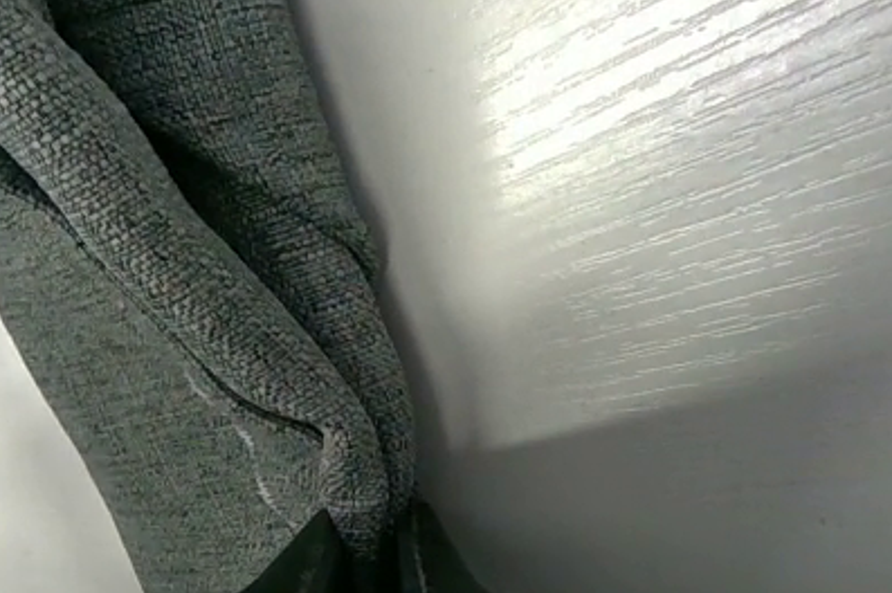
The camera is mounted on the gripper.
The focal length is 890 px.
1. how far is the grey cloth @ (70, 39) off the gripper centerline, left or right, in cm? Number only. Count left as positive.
4.4
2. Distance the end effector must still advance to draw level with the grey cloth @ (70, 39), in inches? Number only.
1.7
